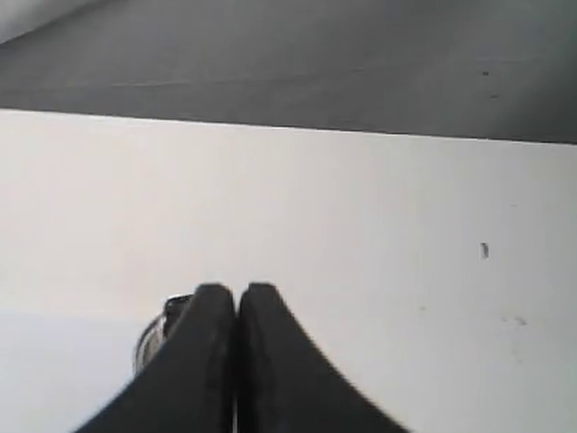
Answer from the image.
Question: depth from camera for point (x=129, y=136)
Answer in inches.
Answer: 26.0 in

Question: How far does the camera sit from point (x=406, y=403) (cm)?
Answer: 45.7 cm

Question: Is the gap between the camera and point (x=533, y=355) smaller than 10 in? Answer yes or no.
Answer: No

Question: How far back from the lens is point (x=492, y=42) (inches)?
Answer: 35.9 in

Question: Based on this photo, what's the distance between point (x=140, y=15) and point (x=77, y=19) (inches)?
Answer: 3.4 in

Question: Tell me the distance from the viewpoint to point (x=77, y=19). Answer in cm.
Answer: 90.9 cm

